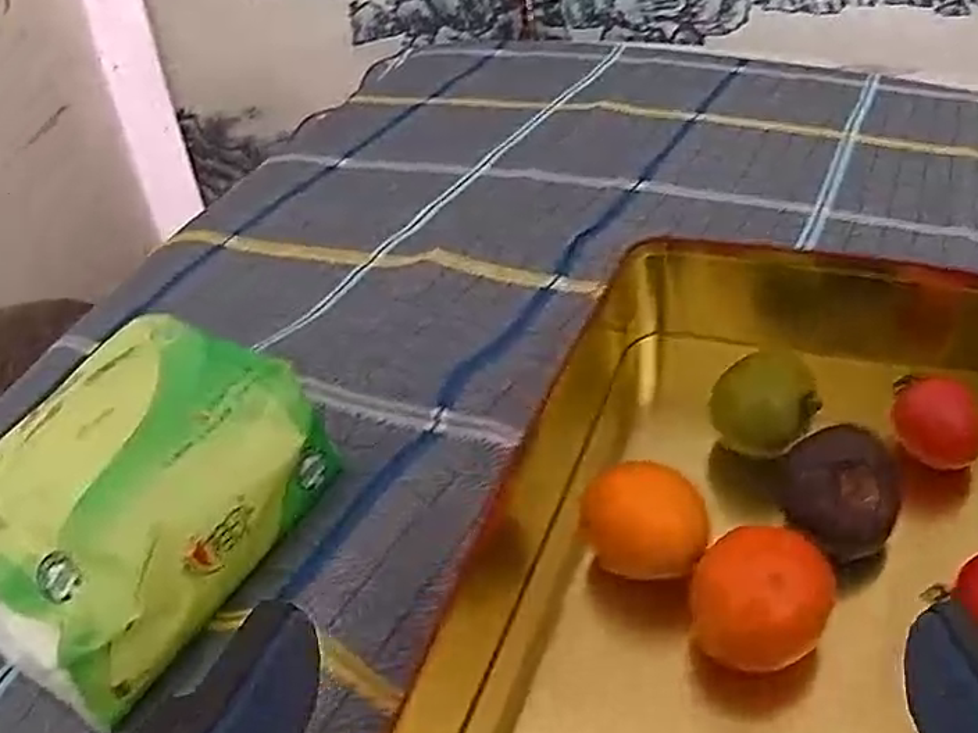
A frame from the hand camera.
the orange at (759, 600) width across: 4.0 cm
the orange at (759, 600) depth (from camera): 21.9 cm
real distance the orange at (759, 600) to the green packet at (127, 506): 18.7 cm
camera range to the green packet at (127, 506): 22.8 cm
